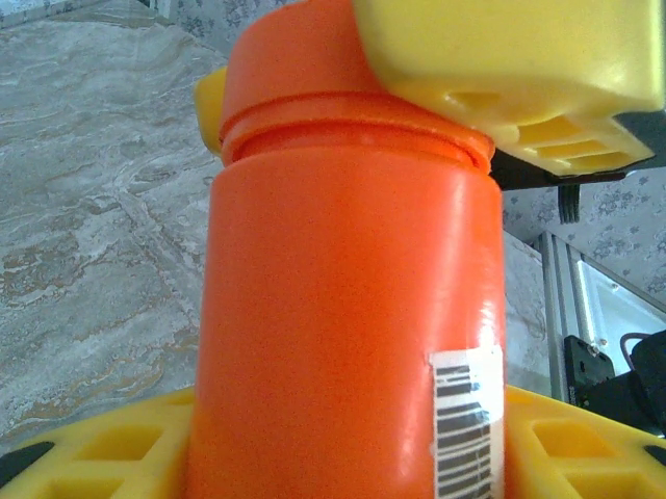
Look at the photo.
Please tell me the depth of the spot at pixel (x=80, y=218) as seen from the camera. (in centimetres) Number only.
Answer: 33.3
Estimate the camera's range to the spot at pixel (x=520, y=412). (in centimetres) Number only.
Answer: 6.9
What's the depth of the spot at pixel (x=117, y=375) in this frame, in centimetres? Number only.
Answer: 27.6
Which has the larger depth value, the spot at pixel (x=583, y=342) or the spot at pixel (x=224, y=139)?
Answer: spot at pixel (x=583, y=342)
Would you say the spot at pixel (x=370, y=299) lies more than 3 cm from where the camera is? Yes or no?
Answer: yes
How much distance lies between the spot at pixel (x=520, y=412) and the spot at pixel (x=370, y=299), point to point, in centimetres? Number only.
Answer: 3.8
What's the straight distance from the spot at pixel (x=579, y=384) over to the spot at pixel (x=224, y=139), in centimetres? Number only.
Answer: 52.2
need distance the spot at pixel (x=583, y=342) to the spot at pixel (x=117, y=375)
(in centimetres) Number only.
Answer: 52.4
